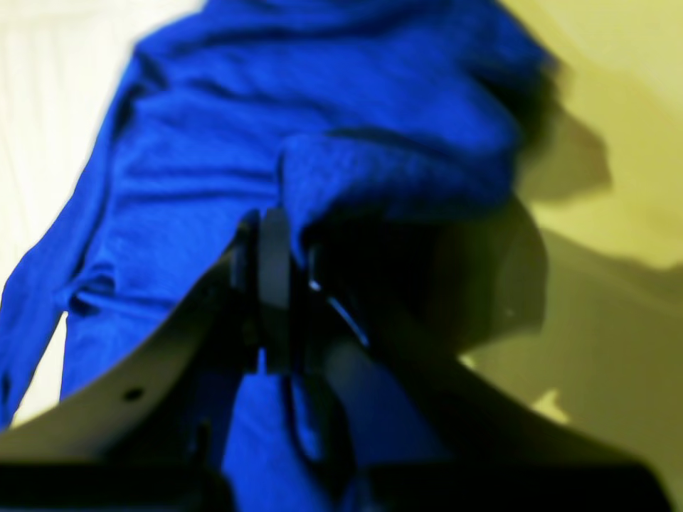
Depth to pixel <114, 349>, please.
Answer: Approx. 30 cm
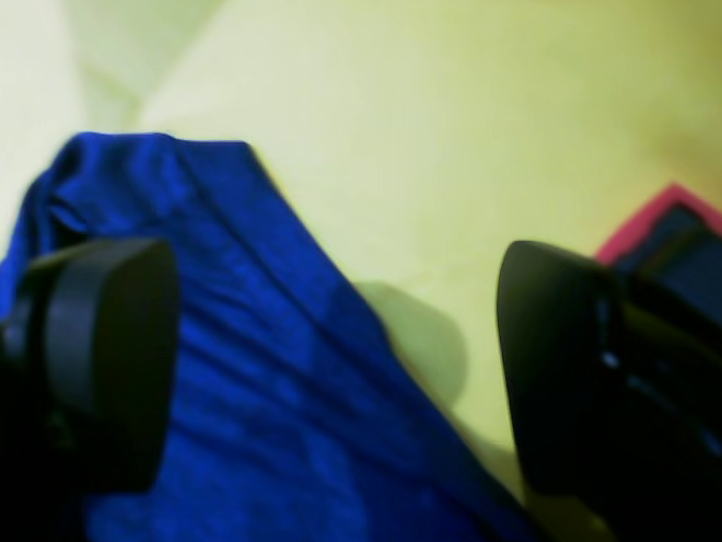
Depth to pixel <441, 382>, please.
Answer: Approx. 15 cm
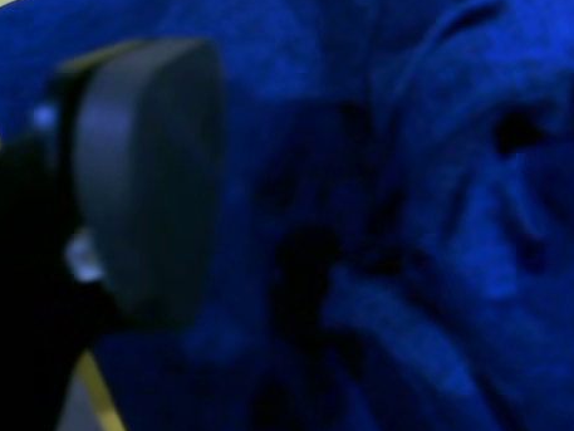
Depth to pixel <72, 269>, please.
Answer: Approx. 9 cm
